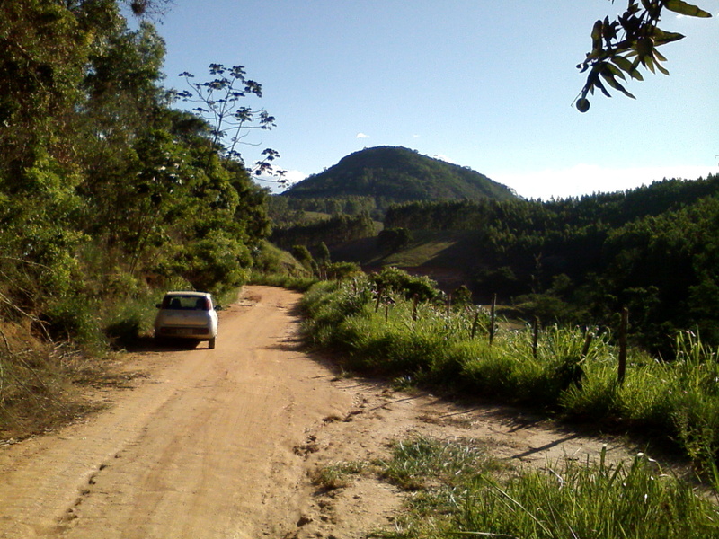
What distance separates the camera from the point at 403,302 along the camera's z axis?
61.7 ft

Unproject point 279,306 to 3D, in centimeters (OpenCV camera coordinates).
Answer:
(-440, 206, 3456)

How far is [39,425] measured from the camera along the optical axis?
740 cm

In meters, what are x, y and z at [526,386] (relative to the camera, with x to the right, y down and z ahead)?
(2.44, 1.72, 9.14)

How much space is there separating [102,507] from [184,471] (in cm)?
108

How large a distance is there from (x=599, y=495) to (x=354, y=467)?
3.02m

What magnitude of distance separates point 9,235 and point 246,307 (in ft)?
73.4

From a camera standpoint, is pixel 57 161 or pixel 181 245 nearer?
pixel 57 161

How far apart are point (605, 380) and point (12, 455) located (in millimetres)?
6928

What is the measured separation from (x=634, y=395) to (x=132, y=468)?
18.6 feet

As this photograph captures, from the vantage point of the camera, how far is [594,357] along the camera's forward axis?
8.72 metres

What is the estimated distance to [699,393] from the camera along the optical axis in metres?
6.44

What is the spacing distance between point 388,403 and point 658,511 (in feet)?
20.6

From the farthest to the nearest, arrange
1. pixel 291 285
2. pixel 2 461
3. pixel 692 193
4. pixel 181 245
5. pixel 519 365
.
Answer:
1. pixel 291 285
2. pixel 692 193
3. pixel 181 245
4. pixel 519 365
5. pixel 2 461

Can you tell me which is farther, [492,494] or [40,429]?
[40,429]

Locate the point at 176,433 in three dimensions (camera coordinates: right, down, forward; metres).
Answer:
(-2.26, 2.03, 7.73)

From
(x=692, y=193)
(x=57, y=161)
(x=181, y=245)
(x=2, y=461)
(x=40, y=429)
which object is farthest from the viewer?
(x=692, y=193)

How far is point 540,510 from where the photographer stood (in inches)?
153

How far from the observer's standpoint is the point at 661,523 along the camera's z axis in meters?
3.76

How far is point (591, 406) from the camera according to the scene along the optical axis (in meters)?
7.76

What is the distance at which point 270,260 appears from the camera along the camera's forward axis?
63594 mm

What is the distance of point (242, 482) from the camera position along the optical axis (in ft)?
20.0

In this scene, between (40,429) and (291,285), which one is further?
(291,285)
